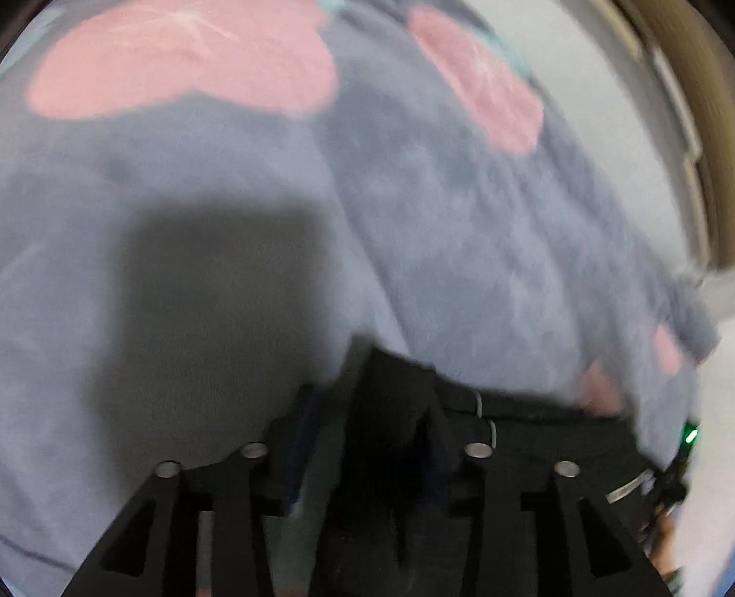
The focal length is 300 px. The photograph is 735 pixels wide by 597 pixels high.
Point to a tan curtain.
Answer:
(704, 105)

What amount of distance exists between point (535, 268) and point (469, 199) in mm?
80

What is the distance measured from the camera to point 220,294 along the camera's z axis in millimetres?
94

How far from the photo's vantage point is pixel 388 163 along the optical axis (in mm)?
148

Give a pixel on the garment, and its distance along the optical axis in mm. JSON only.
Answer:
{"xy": [388, 400], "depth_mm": 112}

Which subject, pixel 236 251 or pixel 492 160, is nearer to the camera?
pixel 236 251

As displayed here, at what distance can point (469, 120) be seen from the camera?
20.3 centimetres

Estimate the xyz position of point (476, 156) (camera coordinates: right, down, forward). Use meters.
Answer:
(0.080, -0.106, 0.194)

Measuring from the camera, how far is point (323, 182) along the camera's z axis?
0.12 metres

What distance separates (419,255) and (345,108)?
0.299 feet

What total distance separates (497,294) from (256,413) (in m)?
0.15

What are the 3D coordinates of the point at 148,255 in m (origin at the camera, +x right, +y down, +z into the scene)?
(-0.074, -0.016, 0.081)

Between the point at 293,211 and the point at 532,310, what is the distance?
17.0 cm

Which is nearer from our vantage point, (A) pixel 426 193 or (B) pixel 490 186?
(A) pixel 426 193

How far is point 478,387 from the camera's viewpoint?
5.82 inches

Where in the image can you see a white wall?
[592, 105]

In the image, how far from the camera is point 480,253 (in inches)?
6.70

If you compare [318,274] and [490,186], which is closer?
[318,274]

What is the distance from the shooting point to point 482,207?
0.599ft

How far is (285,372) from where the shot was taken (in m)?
0.10
